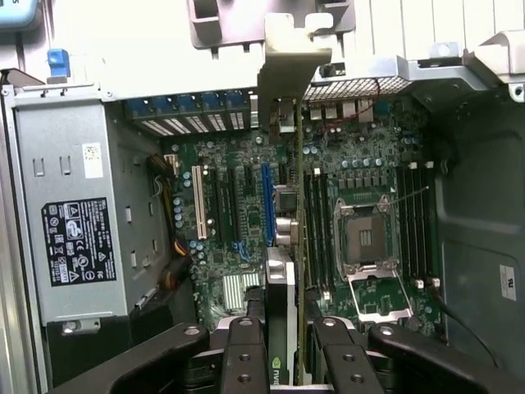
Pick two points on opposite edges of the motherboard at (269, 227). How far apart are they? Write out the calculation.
Real span: about 31.0 cm
Edge pixels: (180, 235), (433, 215)
Span in the image = sqrt((433 - 180)^2 + (235 - 215)^2) = 254 px
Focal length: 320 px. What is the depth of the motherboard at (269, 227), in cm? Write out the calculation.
Depth = focal length * real span / span in the image = 320 * 31.0 / 254 = 39.1 cm
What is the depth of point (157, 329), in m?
0.28
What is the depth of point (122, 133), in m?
0.27
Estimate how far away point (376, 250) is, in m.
0.40
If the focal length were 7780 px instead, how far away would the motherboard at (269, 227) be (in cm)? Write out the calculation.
Depth = focal length * real span / span in the image = 7780 * 31.0 / 254 = 949.5 cm
